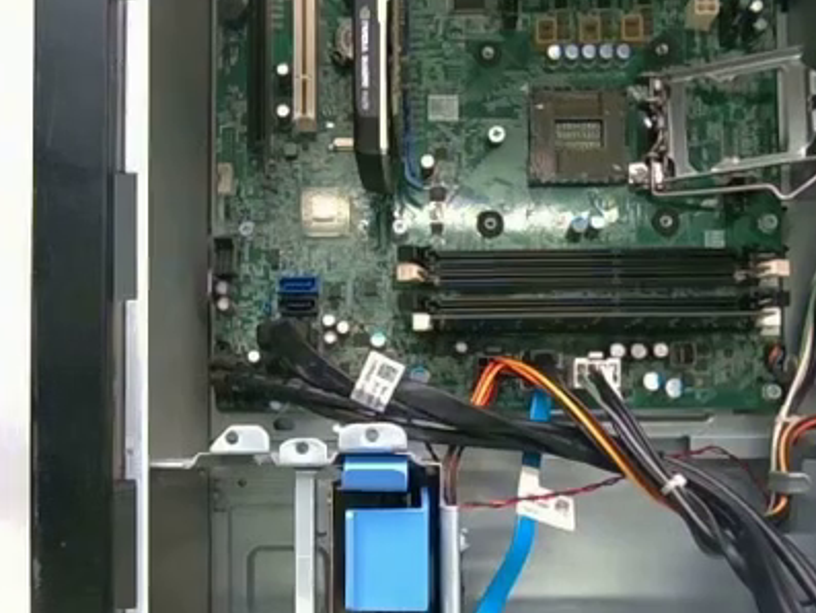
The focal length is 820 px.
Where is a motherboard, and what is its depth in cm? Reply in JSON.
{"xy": [502, 138], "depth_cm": 34.8}
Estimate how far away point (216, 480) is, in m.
0.364
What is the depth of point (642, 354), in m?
0.335
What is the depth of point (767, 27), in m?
0.343
